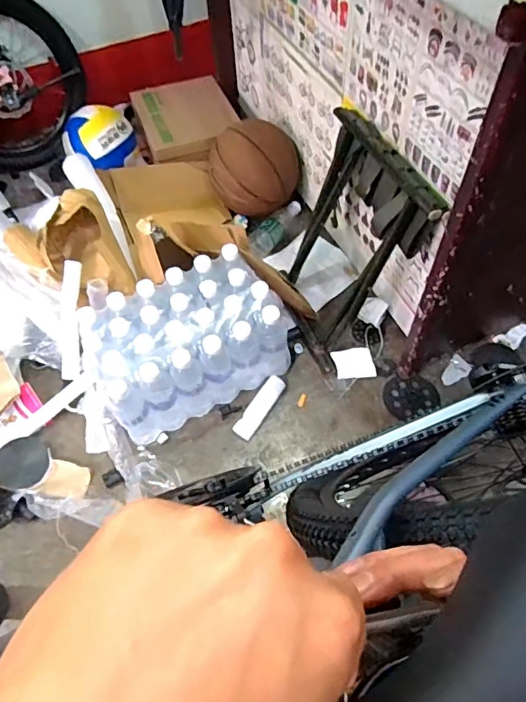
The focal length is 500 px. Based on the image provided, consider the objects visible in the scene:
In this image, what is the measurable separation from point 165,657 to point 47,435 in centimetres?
105.1

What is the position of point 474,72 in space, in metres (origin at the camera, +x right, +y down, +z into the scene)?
(0.287, -0.377, 0.679)

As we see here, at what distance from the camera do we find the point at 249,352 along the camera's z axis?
0.981 meters

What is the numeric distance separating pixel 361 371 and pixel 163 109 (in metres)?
0.996

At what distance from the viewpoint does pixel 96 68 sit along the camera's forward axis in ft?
4.999

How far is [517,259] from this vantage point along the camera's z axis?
93.1 centimetres

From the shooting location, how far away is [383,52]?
0.845 meters

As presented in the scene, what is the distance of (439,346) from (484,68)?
1.894ft

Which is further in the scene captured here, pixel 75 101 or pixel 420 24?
pixel 75 101

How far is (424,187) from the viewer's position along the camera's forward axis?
2.778ft

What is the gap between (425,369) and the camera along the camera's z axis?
43.46 inches

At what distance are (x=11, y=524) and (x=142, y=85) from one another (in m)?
1.343

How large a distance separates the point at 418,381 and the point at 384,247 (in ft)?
1.093

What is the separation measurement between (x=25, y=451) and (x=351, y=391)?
2.298ft

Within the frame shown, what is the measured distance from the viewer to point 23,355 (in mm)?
1125

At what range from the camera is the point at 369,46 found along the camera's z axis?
877 mm

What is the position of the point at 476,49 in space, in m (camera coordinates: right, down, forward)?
(0.282, -0.397, 0.662)

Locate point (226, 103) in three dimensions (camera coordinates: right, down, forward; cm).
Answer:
(-11.0, -75.0, 152.9)

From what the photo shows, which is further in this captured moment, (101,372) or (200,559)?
(101,372)

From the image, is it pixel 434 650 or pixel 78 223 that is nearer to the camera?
pixel 434 650

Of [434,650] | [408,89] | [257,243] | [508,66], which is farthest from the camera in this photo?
[257,243]

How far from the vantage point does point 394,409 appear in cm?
105.7

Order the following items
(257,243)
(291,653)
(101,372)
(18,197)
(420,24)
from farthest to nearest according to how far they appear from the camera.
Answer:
1. (18,197)
2. (257,243)
3. (101,372)
4. (420,24)
5. (291,653)
